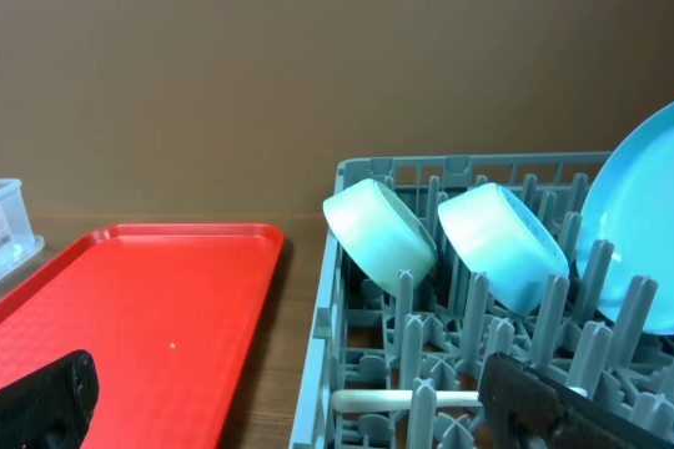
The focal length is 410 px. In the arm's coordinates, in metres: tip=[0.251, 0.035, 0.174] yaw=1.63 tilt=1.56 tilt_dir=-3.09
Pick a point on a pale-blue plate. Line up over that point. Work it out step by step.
Pale-blue plate: at (638, 203)
Going straight down, the gripper lands: below the picture
Error right in the picture ≈ 0.300 m
Error up in the picture ≈ 0.255 m
Picture right, in the arm's axes = (cos(yaw), sin(yaw)) = (cos(1.63), sin(1.63)) = (-0.059, 0.998)
Picture up, in the arm's axes = (-sin(yaw), cos(yaw)) = (-0.998, -0.059)
Move = error right × picture right + error up × picture up = 0.300 × (-0.059, 0.998) + 0.255 × (-0.998, -0.059) = (-0.272, 0.284) m
Target = tip + move = (0.251, 0.035) + (-0.272, 0.284) = (-0.021, 0.319) m
Length of the move = √((-0.272)² + 0.284²) = 0.393 m
Lined up before moving (within 0.02 m)? 0.393 ≥ 0.02, so no
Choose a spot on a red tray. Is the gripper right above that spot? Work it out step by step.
Red tray: at (147, 297)
Going straight down, the gripper lands: below the picture
Error right in the picture ≈ -0.174 m
Error up in the picture ≈ 0.305 m
Picture right, in the arm's axes = (cos(yaw), sin(yaw)) = (cos(1.63), sin(1.63)) = (-0.059, 0.998)
Picture up, in the arm's axes = (-sin(yaw), cos(yaw)) = (-0.998, -0.059)
Move = error right × picture right + error up × picture up = -0.174 × (-0.059, 0.998) + 0.305 × (-0.998, -0.059) = (-0.294, -0.192) m
Target = tip + move = (0.251, 0.035) + (-0.294, -0.192) = (-0.043, -0.157) m
Length of the move = √((-0.294)² + (-0.192)²) = 0.351 m
Lined up (within 0.02 m)? 0.351 ≥ 0.02, so no
